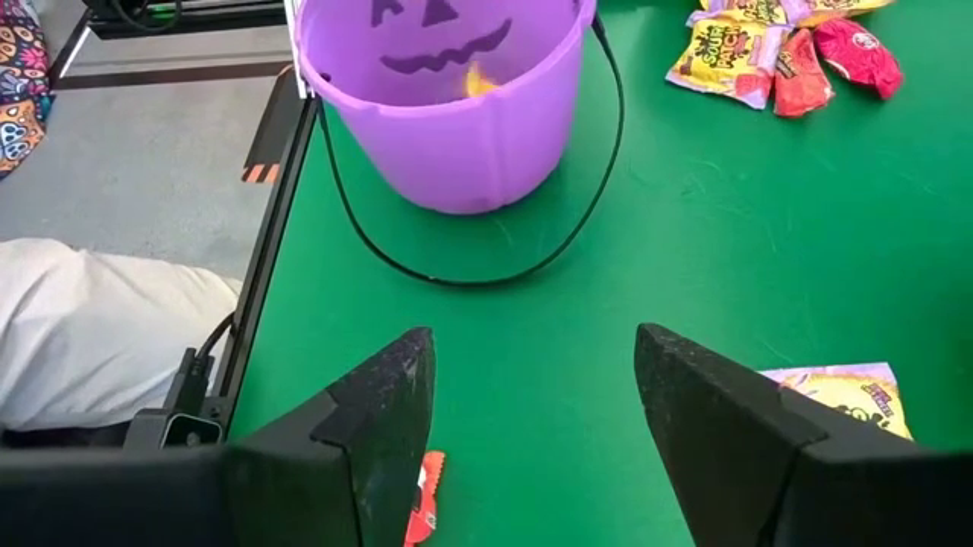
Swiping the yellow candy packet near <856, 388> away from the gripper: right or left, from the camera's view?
Right.

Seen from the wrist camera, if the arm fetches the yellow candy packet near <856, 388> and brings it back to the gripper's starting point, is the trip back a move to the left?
Yes.

